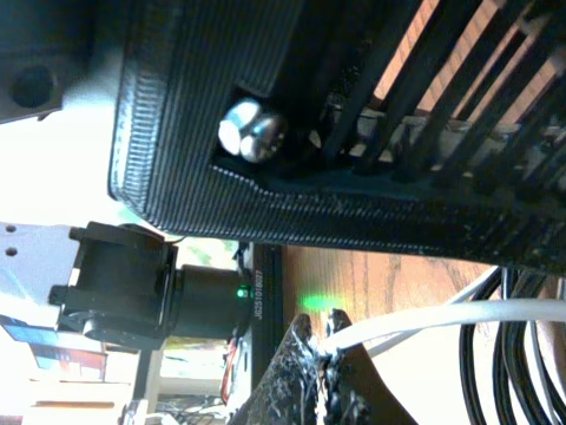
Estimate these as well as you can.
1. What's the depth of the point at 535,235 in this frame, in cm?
Approx. 4 centimetres
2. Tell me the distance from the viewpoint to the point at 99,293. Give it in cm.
Approx. 29 centimetres
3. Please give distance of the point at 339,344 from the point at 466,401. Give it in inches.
Approx. 4 inches
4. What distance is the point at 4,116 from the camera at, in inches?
Approx. 2 inches
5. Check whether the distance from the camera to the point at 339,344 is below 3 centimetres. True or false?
False
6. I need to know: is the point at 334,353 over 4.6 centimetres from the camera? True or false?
True
